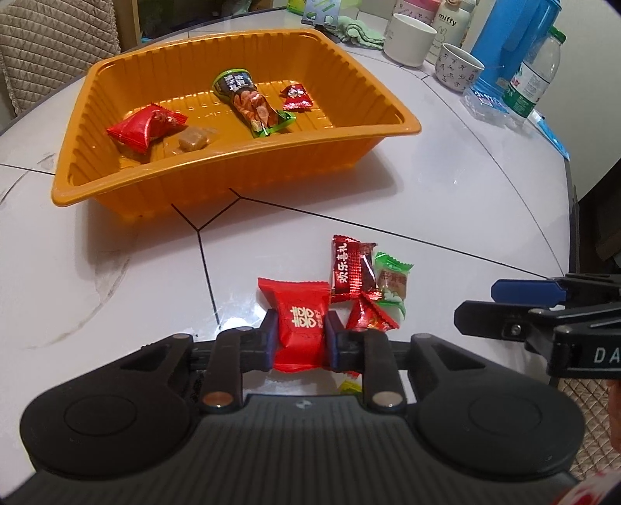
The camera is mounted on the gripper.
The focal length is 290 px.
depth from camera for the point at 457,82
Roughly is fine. 39 centimetres
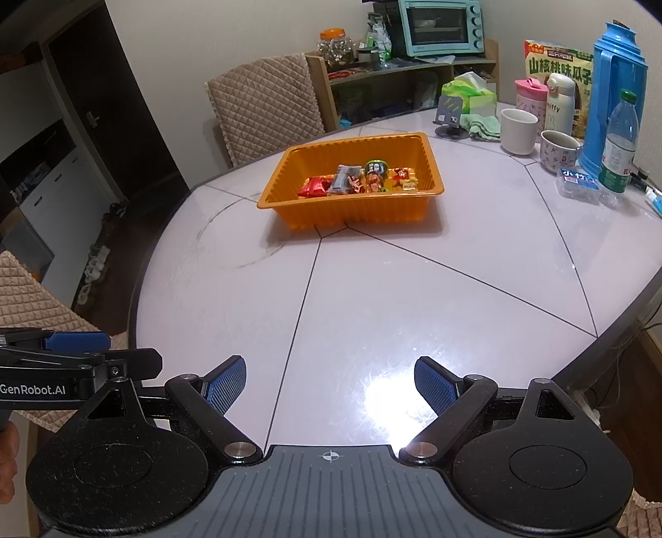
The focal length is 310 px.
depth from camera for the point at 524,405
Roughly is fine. 7 centimetres
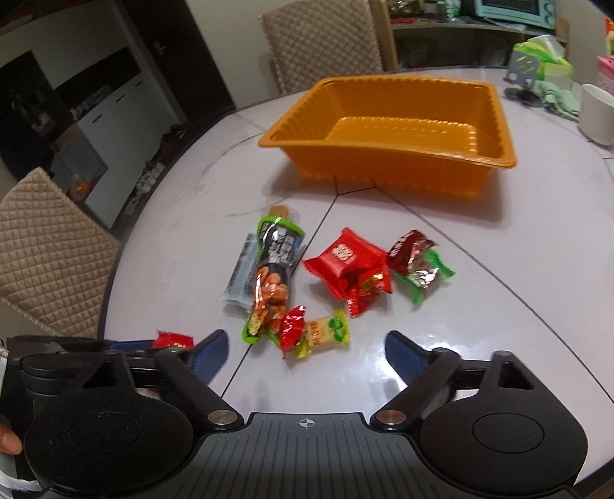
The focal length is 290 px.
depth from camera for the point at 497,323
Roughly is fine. 19 centimetres
